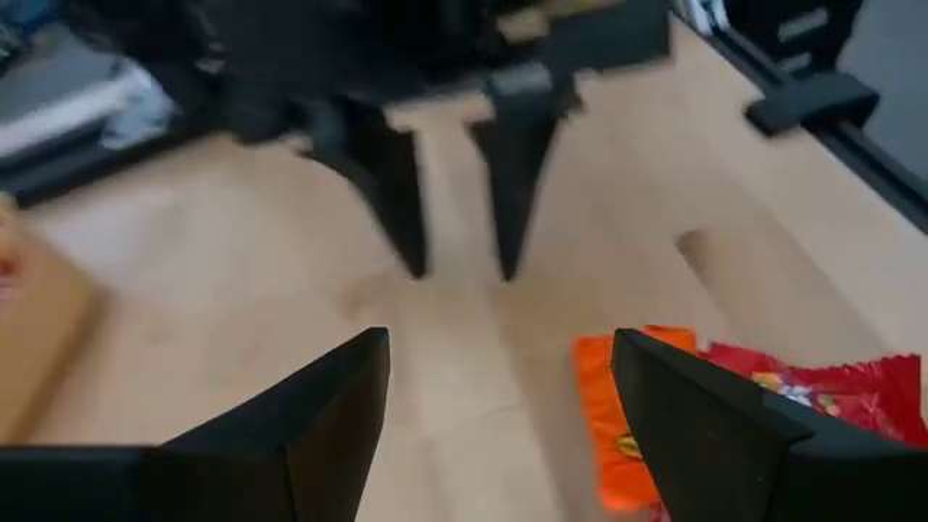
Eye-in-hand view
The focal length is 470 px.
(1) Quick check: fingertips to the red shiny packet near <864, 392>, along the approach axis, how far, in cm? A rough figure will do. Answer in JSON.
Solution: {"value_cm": 4}
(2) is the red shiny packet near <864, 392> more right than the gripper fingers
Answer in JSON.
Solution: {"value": true}
